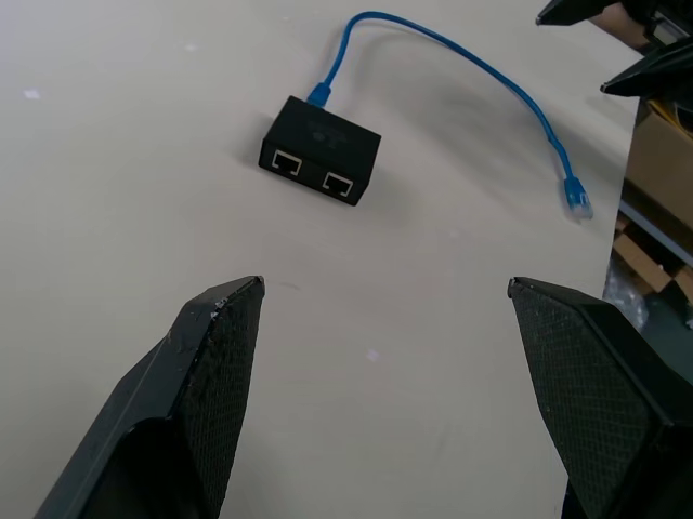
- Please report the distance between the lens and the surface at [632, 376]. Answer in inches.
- The depth is 2.4 in.
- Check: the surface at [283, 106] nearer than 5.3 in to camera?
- nope
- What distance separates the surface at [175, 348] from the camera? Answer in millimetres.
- I'd estimate 66 mm.
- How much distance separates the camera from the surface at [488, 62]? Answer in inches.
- 13.7 in, roughly.
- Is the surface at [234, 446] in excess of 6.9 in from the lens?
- nope
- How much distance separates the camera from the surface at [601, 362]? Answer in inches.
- It's 2.6 in away.
